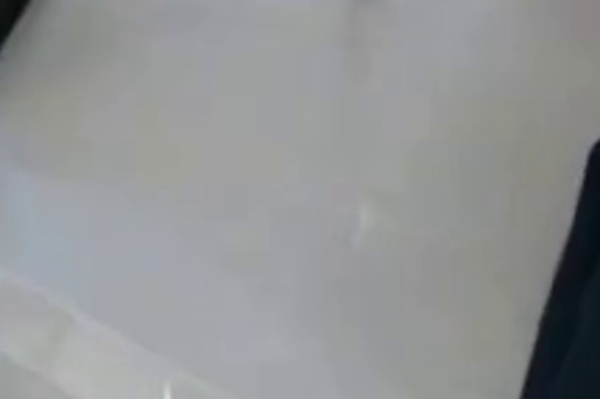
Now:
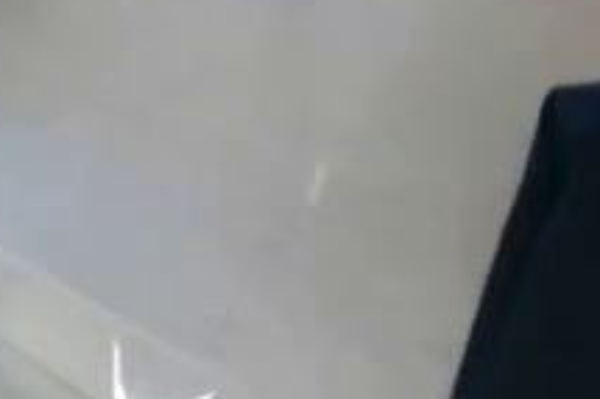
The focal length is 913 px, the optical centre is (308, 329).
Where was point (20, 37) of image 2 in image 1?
[86, 103]
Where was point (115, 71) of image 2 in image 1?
[177, 132]
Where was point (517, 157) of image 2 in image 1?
[565, 205]
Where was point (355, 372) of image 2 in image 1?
out of view
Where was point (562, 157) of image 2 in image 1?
out of view
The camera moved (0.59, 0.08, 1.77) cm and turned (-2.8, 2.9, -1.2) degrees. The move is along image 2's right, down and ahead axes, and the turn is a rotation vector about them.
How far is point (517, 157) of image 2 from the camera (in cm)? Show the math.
In image 1: (565, 205)
Lens distortion: small
Without the rotation = (565, 205) rotated by (2.8, -2.9, 1.2) degrees = (521, 166)
Shift in y = 166 - 157 = 9 px, too small to triangulate
Estimated depth ≈ 37.3 cm
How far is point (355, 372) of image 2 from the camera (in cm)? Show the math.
In image 1: out of view, so can't triangulate
Estimated depth ≈ 37.2 cm
